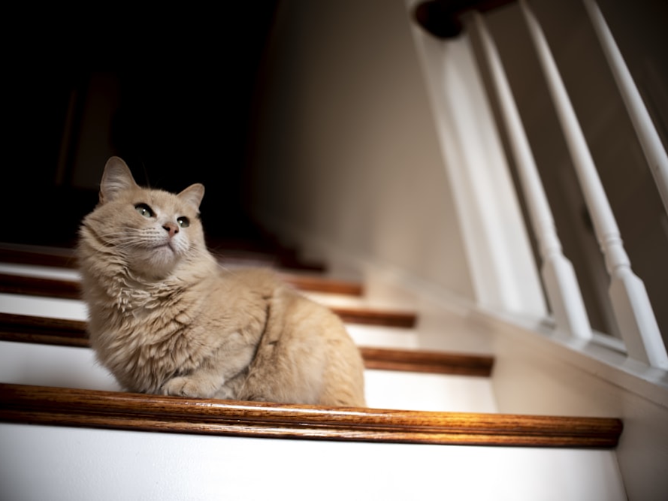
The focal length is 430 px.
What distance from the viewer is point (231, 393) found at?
2.71 ft

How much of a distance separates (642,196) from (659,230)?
122 mm

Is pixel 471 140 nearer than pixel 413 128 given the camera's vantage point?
Yes

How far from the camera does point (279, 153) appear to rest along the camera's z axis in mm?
4139

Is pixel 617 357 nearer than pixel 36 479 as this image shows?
No

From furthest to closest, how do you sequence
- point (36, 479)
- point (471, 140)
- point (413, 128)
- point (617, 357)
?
point (413, 128), point (471, 140), point (617, 357), point (36, 479)

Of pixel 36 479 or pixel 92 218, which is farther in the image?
pixel 92 218

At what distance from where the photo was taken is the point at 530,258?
1378 mm

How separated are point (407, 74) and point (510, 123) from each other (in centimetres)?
76

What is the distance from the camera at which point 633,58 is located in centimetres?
106

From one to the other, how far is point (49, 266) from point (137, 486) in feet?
3.28

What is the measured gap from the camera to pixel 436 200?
5.41ft

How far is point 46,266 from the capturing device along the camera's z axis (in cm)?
139

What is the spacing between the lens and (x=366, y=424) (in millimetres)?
778

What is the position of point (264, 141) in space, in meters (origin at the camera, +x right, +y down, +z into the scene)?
(-0.70, -1.11, 4.38)

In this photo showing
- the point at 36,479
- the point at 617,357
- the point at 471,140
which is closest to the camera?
the point at 36,479

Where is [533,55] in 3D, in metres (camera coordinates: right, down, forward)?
(0.79, -0.78, 1.71)

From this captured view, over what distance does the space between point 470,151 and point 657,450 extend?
1.00m

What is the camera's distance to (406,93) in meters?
1.89

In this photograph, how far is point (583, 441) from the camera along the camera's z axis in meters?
0.84

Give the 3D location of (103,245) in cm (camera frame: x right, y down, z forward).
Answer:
(-42, -1, 79)

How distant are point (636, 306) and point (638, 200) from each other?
2.14ft

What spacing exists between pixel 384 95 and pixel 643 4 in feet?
4.18
